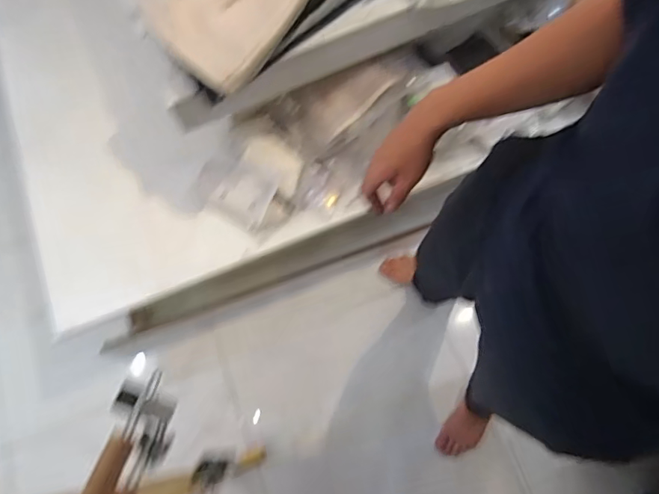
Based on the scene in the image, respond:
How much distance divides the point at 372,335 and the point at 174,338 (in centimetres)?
52.7

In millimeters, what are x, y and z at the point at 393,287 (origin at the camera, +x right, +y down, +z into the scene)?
(182, 114, 1462)

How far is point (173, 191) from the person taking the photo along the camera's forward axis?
4.171 feet

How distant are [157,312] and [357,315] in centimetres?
53.0

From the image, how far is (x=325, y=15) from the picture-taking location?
1.065 m

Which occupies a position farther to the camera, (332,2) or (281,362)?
(281,362)

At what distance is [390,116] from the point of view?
1.219 m

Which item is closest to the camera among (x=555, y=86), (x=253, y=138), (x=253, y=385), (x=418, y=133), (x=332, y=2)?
(x=555, y=86)

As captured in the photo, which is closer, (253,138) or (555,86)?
(555,86)

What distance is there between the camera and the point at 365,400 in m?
1.389

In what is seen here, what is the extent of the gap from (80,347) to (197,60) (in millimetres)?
833

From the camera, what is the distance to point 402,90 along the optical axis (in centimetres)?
119.3

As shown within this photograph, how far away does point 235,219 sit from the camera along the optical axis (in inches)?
48.92

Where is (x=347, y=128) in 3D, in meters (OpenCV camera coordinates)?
(0.044, -0.277, 1.224)

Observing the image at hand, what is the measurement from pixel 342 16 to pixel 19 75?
1252 mm

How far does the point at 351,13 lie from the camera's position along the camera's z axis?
108.4 cm

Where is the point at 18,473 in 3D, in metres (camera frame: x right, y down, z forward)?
(-0.763, 0.559, 1.333)

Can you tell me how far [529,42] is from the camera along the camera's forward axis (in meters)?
0.513

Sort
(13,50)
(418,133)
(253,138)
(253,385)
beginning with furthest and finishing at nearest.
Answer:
(13,50) > (253,385) > (253,138) > (418,133)

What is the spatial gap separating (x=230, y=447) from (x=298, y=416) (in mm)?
184

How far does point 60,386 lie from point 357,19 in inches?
45.56

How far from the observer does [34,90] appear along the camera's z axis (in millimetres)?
1729

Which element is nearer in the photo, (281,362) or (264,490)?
(264,490)
